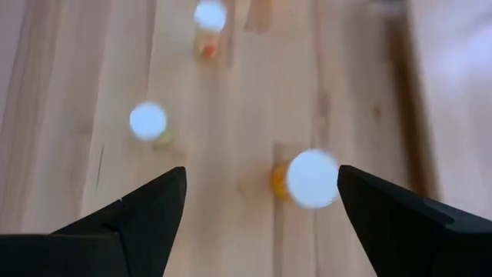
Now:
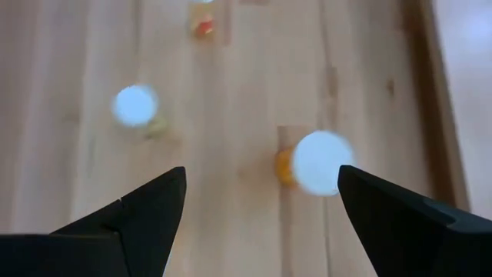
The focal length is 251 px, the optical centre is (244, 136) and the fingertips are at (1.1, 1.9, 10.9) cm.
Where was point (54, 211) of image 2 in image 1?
[62, 215]
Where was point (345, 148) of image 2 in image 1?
[334, 167]
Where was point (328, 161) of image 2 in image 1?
[319, 176]
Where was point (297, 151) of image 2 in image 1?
[292, 167]
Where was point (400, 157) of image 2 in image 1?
[384, 175]
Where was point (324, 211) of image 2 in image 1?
[313, 223]
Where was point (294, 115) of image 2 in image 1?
[289, 134]
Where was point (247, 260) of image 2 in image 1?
[241, 268]
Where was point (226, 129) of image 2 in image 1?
[226, 144]
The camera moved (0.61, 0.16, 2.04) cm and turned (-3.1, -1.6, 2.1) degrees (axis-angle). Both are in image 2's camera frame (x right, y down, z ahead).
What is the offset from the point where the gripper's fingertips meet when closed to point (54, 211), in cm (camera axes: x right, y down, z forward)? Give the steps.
Same point in image 1: (62, 215)
Lens distortion: small
With the camera's turn undone = (62, 215) rotated by (3.1, 1.6, -2.1) degrees = (78, 205)
Parallax in x = 78 - 54 = 24 px
Pixels from centre = 78 - 244 = -166 px
Depth = (focal length · move right - pixels from centre · move ahead) / parallax = (251 · 0.61 - (-166) · 2.04) / 24 = (153.11 - (-338.64)) / 24 = 491.75 / 24 = 20.5 cm
Right of the camera ≈ -15.8 cm
Down from the camera ≈ 6.3 cm
Offset = (right, down, depth) - fingertips = (-15.8, 6.3, 20.5) - (1.1, 1.9, 10.9) = (-16.9, 4.4, 9.6) cm
Would closing now pinch that exact spot? no
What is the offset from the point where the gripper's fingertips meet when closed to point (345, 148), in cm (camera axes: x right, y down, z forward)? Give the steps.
Same point in image 1: (334, 167)
Lens distortion: small
With the camera's turn undone = (334, 167) rotated by (3.1, 1.6, -2.1) degrees = (342, 150)
Parallax in x = 342 - 345 = -3 px, too small to triangulate
Estimated depth ≈ 17.5 cm
Right of the camera = (x - centre x) · depth / focal length = (345 - 244) · 17.5 / 251 = 7.0 cm
Down from the camera = (y - centre y) · depth / focal length = (148 - 136) · 17.5 / 251 = 0.8 cm
Offset = (right, down, depth) - fingertips = (7.0, 0.8, 17.5) - (1.1, 1.9, 10.9) = (5.9, -1.1, 6.6) cm
Would closing now pinch that exact spot? no
